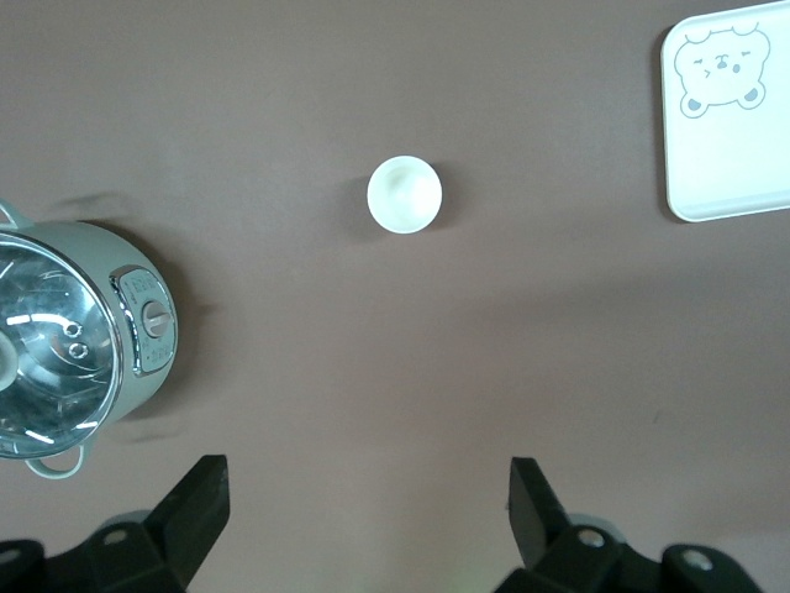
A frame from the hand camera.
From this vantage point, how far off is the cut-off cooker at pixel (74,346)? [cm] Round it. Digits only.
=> 55
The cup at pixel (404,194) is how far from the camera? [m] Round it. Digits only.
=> 0.52
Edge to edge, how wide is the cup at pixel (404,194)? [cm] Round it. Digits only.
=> 8
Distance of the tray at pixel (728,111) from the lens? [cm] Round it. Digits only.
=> 54
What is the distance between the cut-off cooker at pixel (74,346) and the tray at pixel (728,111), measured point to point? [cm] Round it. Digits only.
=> 80
